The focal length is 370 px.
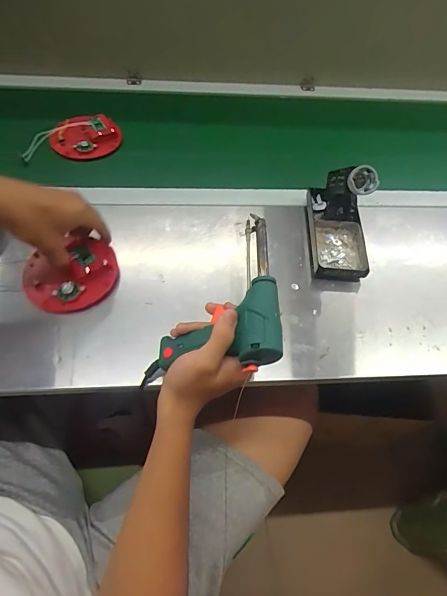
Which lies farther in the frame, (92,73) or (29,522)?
(92,73)

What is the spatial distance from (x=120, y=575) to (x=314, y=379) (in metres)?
0.296

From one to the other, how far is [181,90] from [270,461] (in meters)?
0.732

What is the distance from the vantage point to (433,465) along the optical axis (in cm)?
96.5

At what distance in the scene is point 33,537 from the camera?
1.359 feet

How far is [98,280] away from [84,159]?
279 mm

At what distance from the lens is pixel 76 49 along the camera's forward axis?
69.4 cm

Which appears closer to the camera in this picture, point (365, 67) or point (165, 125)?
point (165, 125)

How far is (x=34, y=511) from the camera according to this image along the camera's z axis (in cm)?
44.6

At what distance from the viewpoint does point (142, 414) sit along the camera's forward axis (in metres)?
1.011

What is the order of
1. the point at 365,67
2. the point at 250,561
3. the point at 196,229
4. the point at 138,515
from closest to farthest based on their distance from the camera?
the point at 138,515 < the point at 196,229 < the point at 250,561 < the point at 365,67

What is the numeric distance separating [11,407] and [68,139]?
447mm

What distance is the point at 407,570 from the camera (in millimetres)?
891

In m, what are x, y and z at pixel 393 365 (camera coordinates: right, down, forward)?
(0.217, 0.087, 0.472)

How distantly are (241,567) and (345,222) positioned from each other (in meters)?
0.849

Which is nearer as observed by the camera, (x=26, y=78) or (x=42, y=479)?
(x=42, y=479)

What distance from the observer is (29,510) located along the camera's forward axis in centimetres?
44.3

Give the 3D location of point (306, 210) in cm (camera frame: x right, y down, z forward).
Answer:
(13.5, -14.2, 60.3)

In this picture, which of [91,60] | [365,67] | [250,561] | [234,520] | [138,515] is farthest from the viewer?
[365,67]

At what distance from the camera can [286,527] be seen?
94.8 centimetres

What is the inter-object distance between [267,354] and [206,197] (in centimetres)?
33.9

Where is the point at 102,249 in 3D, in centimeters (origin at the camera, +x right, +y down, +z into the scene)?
(-17.1, -6.8, 52.1)

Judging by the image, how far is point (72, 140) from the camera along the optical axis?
24.96 inches
